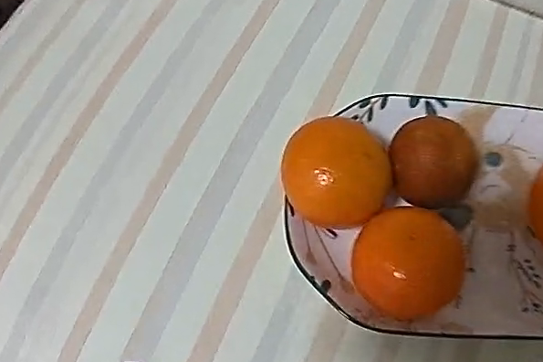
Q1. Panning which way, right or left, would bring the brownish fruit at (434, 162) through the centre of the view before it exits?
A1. right

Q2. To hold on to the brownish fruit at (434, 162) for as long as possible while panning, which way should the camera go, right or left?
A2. right

